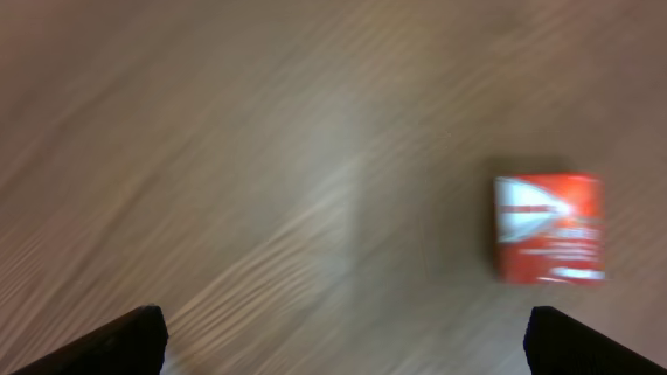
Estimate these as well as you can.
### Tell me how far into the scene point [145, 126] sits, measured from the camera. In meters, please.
About 0.366 meters.

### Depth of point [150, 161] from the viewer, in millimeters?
About 366 millimeters.

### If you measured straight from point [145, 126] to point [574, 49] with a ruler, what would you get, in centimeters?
About 39.3 centimeters.

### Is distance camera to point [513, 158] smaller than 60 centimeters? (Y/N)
Y.

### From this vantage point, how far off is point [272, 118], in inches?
About 13.8 inches.

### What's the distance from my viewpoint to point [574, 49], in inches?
About 12.5 inches.

